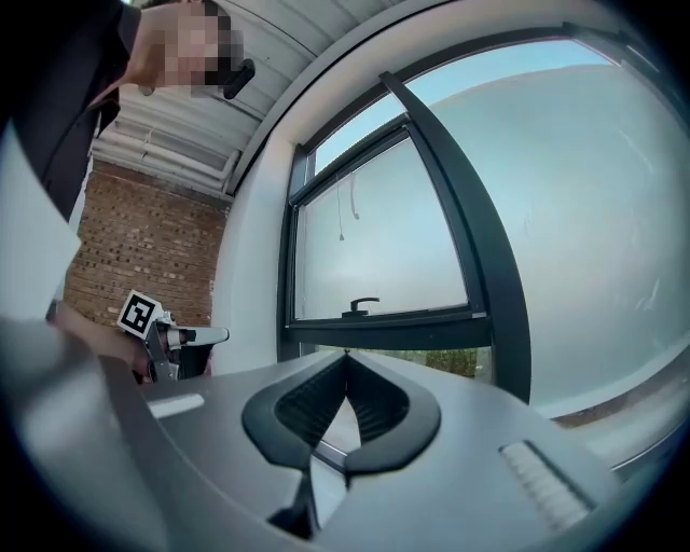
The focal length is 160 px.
1. What is the depth value of the surface at (259,337) in inches? Number only.
27.9
2. is the surface at (408,305) closer than 8 inches to the camera
Reply YES or NO.
NO
3. Tell me the distance from the viewpoint to the surface at (297,251). Measure in inches. Number only.
35.9
4. how much behind the surface at (421,178) is the surface at (301,215)
Measure in inches. Number only.
17.8
5. how far between the surface at (408,305) and the surface at (301,215)
Measure in inches. Number only.
33.3
